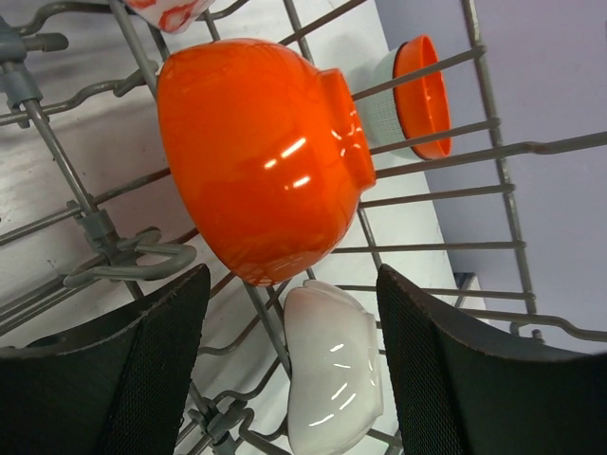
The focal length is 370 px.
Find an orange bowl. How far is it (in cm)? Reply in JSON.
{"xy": [256, 152], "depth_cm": 12.3}
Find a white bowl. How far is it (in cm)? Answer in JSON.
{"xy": [332, 364], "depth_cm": 17.2}
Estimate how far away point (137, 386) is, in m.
0.086
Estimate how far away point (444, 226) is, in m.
0.575
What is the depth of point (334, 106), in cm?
14.0
